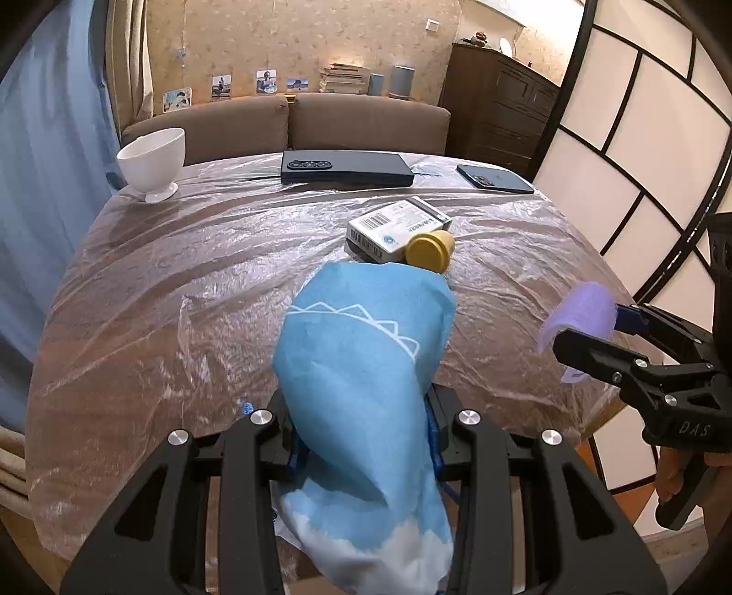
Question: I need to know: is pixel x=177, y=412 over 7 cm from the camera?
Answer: Yes.

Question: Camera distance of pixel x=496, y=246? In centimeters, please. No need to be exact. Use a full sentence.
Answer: From the viewpoint of this photo, pixel x=496, y=246 is 27 cm away.

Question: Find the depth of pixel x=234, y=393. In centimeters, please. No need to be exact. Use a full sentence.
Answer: Looking through the camera, pixel x=234, y=393 is about 14 cm away.

